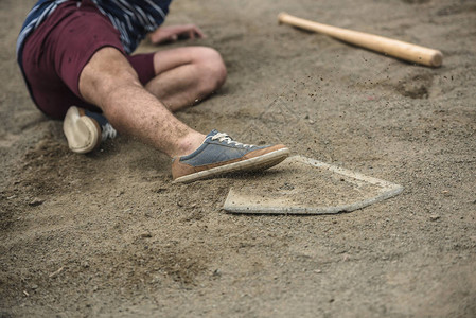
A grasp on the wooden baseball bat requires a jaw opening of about 0.05m.
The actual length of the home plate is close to 0.45m.
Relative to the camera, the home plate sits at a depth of 1.99m.
